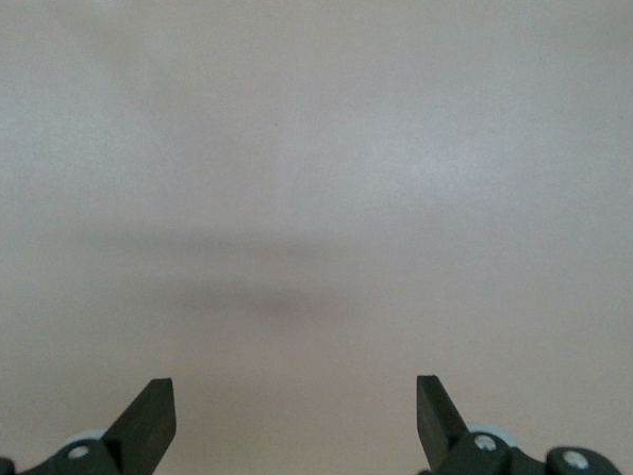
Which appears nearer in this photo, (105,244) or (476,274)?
(476,274)

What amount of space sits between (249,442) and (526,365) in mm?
442

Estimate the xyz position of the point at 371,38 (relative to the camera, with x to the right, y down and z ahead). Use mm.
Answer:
(79, -282, 578)

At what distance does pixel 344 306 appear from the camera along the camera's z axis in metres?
0.621

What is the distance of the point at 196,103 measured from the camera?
0.611 meters

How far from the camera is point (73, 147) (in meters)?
0.635

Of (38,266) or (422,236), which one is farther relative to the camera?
(38,266)

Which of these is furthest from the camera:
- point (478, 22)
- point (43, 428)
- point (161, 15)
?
point (43, 428)

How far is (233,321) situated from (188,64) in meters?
0.391

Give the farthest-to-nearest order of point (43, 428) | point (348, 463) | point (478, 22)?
1. point (43, 428)
2. point (348, 463)
3. point (478, 22)

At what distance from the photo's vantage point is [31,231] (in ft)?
2.149

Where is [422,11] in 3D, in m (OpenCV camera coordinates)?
(0.149, -0.317, 0.567)

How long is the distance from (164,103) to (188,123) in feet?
0.155

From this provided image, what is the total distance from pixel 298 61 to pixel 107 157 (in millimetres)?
324

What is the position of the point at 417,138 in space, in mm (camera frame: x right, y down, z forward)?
(145, -141, 586)

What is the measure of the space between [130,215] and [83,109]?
0.176 m

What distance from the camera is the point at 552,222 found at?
579 millimetres

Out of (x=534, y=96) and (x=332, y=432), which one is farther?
(x=332, y=432)

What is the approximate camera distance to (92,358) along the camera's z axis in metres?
0.667

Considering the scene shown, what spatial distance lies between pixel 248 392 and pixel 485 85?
57.7cm

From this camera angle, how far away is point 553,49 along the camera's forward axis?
1.824 feet

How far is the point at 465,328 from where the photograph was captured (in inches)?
23.88

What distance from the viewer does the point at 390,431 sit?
0.633 m
